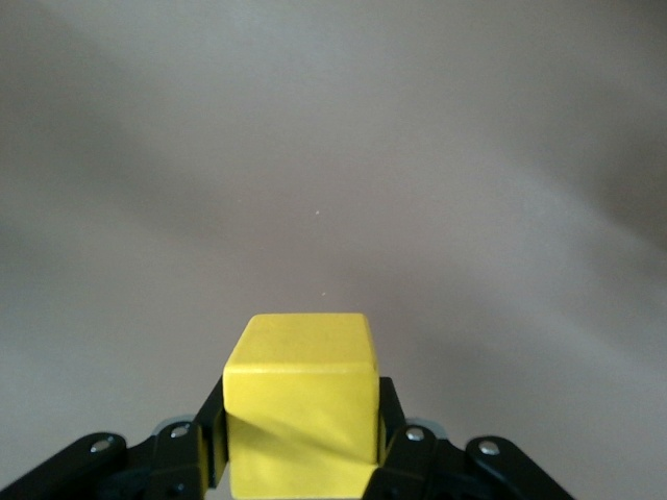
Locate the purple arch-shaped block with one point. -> not in this picture
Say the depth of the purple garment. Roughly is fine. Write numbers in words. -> not visible
